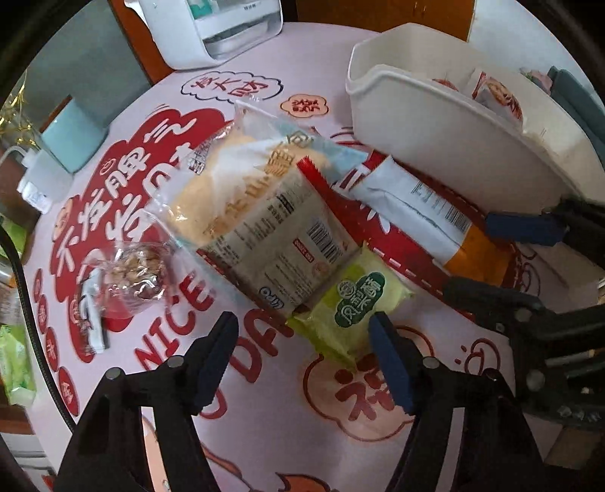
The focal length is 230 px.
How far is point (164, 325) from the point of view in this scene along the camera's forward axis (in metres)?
0.149

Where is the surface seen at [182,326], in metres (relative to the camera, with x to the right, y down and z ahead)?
(-0.086, 0.051, 0.148)

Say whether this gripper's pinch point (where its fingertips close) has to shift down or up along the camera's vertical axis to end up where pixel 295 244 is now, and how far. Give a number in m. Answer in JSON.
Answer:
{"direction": "up", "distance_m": 0.042}

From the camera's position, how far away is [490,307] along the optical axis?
7.7 centimetres

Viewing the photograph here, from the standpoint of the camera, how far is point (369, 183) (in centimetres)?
15.8

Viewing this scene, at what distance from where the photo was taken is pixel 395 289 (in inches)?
5.00

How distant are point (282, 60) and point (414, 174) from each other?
30.3 centimetres

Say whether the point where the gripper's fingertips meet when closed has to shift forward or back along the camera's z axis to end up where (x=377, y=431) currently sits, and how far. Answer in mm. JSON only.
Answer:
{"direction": "back", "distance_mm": 19}

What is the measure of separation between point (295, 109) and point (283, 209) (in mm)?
166

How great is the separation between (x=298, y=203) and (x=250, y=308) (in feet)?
0.244

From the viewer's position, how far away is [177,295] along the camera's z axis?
157 mm

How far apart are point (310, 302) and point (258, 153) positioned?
0.107 m

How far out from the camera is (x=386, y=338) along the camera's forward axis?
0.300ft

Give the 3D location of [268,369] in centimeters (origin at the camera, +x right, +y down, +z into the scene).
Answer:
(-2.0, 7.1, 13.4)

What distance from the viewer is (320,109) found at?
215 millimetres

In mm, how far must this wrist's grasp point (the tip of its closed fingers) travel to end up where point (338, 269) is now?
37

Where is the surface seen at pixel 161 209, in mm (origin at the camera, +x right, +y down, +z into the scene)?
(-115, -39, 166)

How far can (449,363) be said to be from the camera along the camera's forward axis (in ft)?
0.396

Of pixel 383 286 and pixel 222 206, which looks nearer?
pixel 383 286

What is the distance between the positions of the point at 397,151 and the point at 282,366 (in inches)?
7.18

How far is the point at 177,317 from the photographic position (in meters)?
0.151

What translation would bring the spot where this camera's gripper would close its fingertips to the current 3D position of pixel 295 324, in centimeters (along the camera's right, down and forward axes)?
(-0.3, 0.4, 0.1)

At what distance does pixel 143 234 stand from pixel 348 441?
0.236 meters

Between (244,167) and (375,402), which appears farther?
(244,167)

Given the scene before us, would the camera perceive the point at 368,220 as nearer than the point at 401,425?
No
